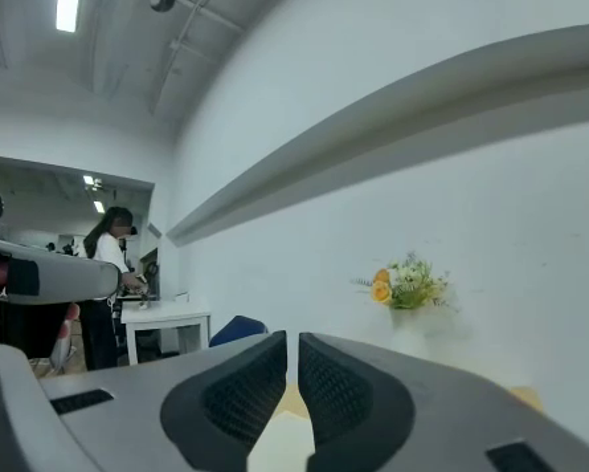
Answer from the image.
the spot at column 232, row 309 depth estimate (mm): 1092
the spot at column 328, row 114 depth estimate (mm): 505
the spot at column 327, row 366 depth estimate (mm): 83
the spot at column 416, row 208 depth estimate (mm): 481
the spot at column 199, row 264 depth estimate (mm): 1527
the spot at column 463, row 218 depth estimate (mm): 395
